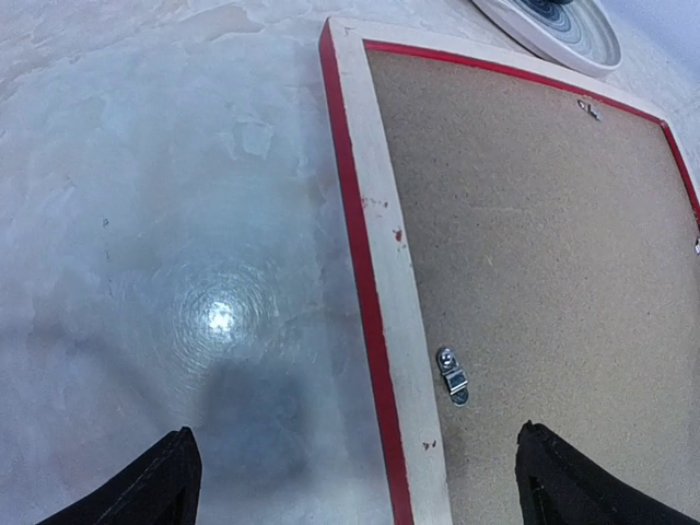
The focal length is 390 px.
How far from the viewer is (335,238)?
153 mm

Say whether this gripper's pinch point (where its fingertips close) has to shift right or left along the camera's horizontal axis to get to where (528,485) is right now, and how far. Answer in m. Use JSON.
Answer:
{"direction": "right", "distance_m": 0.046}

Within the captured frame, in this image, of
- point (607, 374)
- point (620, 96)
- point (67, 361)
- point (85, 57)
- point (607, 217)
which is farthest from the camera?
point (620, 96)

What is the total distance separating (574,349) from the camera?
0.531 feet

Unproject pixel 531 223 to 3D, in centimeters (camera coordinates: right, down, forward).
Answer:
(8.7, -1.9, 17.3)

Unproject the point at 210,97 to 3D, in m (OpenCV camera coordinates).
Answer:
(-0.062, -0.074, 0.154)

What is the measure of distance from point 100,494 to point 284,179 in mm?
128

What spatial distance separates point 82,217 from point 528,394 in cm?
19.8

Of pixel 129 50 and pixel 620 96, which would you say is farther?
pixel 620 96

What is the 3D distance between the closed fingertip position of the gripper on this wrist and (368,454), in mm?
46

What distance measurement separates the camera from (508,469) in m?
0.137

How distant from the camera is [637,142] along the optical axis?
9.24 inches

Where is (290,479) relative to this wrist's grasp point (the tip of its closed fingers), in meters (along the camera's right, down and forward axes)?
(-0.023, 0.028, 0.030)

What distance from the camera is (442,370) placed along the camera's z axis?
140 millimetres

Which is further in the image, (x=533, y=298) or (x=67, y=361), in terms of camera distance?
(x=533, y=298)

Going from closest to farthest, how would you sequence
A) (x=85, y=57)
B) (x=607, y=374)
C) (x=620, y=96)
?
(x=85, y=57)
(x=607, y=374)
(x=620, y=96)

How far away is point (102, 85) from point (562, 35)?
0.327 meters

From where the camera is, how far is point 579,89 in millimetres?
217

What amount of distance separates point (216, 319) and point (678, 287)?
11.50 inches

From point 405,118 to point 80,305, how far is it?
0.157 metres

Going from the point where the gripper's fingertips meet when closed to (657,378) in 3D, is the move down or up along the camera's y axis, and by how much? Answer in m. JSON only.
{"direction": "down", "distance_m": 0.020}

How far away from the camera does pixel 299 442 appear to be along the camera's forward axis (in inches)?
5.07

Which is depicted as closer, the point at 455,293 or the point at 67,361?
the point at 67,361

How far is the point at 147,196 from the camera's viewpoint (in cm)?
13.5

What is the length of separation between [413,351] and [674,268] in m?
0.226

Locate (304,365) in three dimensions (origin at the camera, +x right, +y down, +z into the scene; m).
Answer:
(-0.017, 0.037, 0.137)

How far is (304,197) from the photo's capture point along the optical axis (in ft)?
0.506
